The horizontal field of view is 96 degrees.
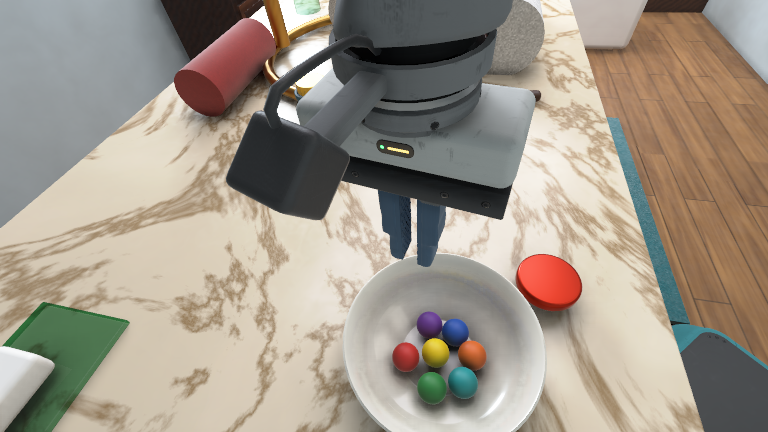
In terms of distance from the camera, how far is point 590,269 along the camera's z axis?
1.383ft

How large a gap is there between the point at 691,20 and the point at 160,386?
13.183ft

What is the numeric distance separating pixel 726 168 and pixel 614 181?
1805 millimetres

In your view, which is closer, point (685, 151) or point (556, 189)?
point (556, 189)

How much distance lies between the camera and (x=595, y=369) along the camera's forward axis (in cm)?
34.8

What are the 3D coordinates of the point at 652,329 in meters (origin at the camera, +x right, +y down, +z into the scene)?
(0.286, 0.121, 0.370)

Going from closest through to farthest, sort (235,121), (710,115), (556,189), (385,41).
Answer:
1. (385,41)
2. (556,189)
3. (235,121)
4. (710,115)

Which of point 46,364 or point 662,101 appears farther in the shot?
point 662,101

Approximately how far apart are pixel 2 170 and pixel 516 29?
2002 millimetres

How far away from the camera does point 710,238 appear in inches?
57.25

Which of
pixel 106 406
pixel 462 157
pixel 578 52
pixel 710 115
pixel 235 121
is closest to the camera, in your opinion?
pixel 462 157

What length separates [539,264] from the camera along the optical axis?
395 millimetres

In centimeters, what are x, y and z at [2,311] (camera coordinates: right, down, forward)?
(-48.7, 12.2, 44.4)

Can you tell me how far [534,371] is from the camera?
1.001 ft

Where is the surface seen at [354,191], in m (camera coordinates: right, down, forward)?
(-0.046, -0.038, 0.539)

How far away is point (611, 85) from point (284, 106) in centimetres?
236.4

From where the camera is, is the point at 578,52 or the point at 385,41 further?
the point at 578,52

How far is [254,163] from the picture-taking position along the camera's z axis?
3.71 inches

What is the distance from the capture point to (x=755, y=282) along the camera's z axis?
4.313ft

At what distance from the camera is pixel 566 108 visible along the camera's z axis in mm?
641

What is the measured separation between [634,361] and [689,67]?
290.6cm

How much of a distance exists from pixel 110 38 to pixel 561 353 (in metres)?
2.404

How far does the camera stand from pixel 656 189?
1651 millimetres
